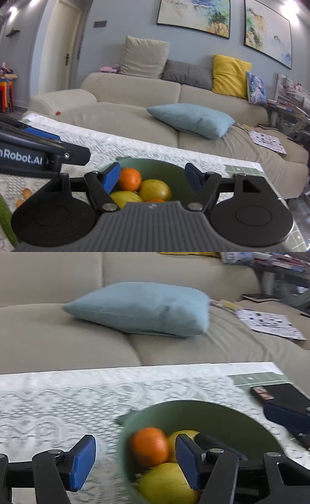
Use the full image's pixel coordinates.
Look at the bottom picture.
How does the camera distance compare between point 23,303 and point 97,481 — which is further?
point 23,303

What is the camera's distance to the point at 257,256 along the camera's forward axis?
1489mm

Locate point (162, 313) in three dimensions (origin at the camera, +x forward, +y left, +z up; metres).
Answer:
(0.749, -0.023, 0.186)

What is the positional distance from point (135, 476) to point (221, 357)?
21.21 inches

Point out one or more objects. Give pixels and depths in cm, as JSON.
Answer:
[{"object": "green bowl", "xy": [221, 414], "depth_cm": 34.7}]

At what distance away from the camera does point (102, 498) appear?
285 millimetres

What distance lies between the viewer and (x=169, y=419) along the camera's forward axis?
13.41 inches

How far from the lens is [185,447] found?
0.428ft

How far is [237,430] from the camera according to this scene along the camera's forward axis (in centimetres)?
33.8

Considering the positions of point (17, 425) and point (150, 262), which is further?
point (150, 262)

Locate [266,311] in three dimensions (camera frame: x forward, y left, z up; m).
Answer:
(1.233, -0.577, 0.339)

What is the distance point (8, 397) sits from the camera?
1.427 feet

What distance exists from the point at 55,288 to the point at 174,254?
25.72 inches

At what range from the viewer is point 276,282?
1546mm

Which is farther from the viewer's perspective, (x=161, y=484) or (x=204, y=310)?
(x=204, y=310)

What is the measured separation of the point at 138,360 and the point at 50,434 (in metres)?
0.391

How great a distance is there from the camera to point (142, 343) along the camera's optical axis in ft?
2.551

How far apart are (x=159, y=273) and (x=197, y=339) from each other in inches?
24.99
